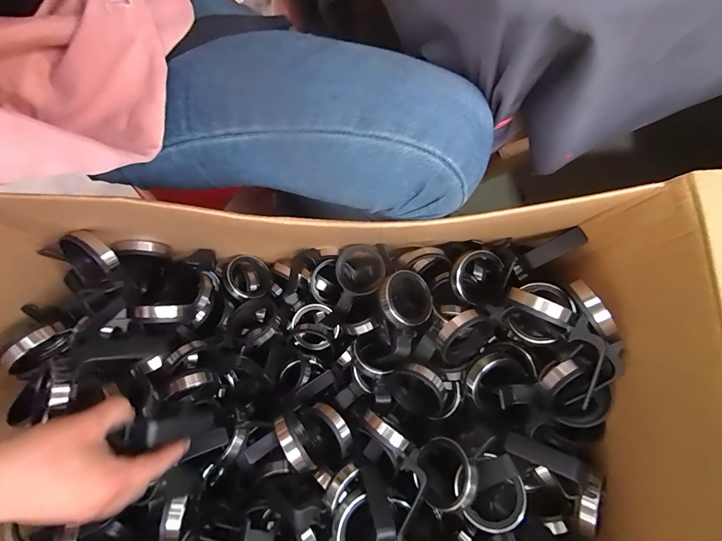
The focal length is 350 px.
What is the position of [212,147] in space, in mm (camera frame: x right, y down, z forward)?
(-125, -103, 297)

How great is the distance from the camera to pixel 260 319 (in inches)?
22.14

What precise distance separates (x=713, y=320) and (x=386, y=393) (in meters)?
0.328

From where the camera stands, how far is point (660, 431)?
326 millimetres

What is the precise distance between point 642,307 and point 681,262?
0.200 feet

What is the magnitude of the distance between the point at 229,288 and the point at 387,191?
352mm

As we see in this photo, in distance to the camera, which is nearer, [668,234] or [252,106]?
[252,106]

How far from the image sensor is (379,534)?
341 mm

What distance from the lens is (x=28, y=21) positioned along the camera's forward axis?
225 millimetres

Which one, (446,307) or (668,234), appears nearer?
(668,234)

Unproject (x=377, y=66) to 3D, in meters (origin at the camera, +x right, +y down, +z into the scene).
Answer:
(0.012, -0.147, 0.255)

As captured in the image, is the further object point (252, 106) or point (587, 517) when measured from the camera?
point (587, 517)

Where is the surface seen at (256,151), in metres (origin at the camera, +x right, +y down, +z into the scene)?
(-0.083, -0.095, 0.283)

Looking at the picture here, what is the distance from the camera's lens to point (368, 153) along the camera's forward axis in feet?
0.827

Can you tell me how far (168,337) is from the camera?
431 mm

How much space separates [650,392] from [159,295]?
57.1cm

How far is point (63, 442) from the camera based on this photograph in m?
0.255

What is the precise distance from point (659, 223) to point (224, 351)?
0.513 metres

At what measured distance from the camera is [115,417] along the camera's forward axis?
295mm

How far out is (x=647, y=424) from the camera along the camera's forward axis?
339 millimetres

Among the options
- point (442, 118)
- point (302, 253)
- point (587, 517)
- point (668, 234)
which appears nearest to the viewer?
point (442, 118)

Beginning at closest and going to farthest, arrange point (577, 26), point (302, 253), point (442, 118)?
point (577, 26) < point (442, 118) < point (302, 253)

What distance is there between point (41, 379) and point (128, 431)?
0.119m
